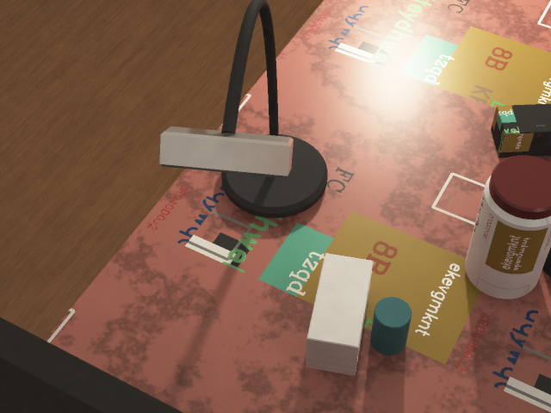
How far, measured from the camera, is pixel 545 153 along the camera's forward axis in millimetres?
1063

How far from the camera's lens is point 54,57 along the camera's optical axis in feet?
8.37

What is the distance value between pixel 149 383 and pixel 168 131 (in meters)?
0.33

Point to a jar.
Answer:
(511, 228)

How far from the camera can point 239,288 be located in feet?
3.12

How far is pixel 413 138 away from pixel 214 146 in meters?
0.49

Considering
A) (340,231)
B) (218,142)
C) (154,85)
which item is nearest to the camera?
(218,142)

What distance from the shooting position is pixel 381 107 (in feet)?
3.67

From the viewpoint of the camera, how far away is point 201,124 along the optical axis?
2385mm

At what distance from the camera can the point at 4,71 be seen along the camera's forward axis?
2.51 metres

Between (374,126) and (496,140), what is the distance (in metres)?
0.14

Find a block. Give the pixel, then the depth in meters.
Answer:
(338, 314), 0.868 meters

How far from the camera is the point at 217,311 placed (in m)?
0.93

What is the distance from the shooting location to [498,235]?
869 mm

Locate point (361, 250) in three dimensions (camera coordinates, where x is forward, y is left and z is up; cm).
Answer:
(98.2, -9.1, -4.7)

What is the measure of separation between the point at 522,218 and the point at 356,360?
7.91 inches

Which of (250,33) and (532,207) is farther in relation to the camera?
(532,207)

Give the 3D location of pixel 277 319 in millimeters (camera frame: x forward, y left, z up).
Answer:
(928, -2, -113)

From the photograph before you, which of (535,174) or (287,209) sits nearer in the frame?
(535,174)
